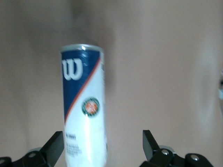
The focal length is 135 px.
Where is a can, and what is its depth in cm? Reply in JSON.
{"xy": [84, 108], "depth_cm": 18.4}
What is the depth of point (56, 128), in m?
0.261
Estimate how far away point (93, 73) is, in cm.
19.0
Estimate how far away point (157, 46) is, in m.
0.302
